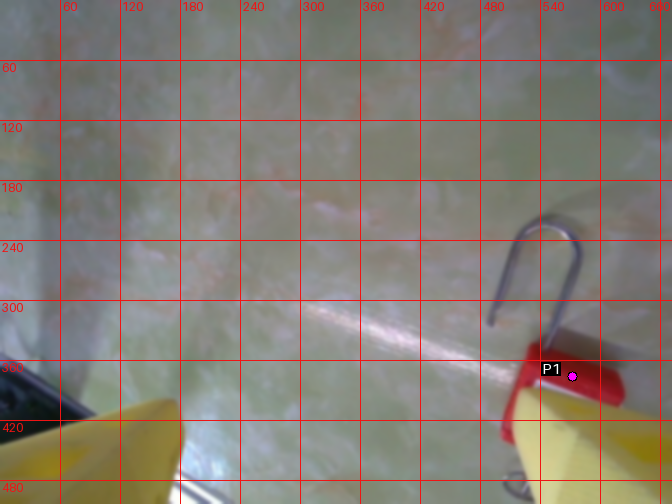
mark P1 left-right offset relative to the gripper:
9.9 centimetres right
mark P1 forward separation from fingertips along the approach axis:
6.8 centimetres
